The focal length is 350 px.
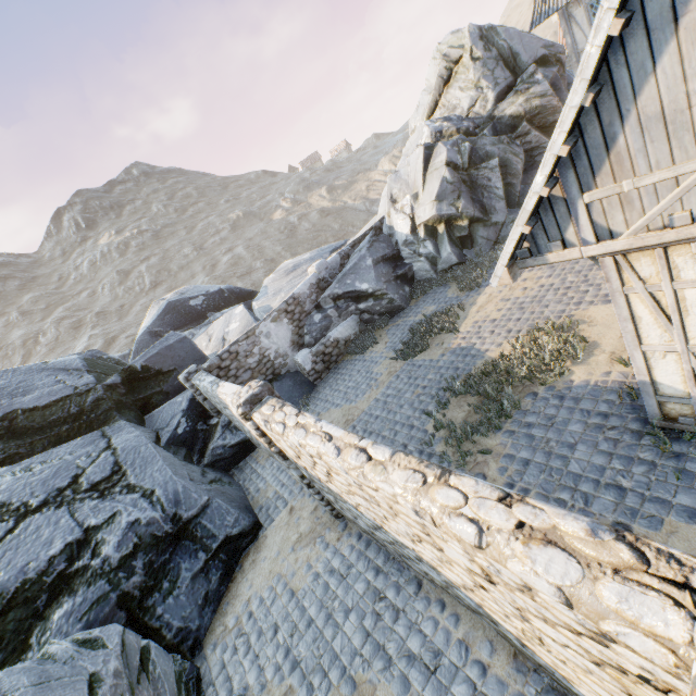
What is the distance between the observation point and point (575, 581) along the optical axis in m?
1.69

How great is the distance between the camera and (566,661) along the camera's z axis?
2.61 metres

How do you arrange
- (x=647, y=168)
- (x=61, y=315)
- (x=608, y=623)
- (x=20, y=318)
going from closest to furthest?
(x=608, y=623), (x=647, y=168), (x=61, y=315), (x=20, y=318)

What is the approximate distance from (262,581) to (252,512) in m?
1.97

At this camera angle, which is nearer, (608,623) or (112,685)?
(608,623)

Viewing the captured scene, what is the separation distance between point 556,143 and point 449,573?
434cm

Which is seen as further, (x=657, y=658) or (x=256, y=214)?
(x=256, y=214)

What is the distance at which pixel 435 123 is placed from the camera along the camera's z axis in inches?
578

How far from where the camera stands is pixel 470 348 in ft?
30.2

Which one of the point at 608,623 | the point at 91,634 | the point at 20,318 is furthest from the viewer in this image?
the point at 20,318

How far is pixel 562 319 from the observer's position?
8062 millimetres

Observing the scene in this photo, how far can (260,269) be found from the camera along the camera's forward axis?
45.1 m

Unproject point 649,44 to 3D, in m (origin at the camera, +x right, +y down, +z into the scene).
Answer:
(2.29, -2.30, 2.64)

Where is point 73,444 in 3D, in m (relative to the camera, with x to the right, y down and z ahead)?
(-6.90, 2.42, 8.74)

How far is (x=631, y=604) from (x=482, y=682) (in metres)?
3.59

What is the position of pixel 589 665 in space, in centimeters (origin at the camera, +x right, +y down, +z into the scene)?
(153, 200, 220)

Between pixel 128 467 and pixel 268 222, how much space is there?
60.1 metres

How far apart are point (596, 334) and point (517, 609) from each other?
634cm

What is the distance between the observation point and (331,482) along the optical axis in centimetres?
481

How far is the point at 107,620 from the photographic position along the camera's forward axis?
5984 mm

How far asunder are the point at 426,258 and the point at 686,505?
1163cm

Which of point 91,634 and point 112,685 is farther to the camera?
point 91,634

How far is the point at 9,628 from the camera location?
5766mm
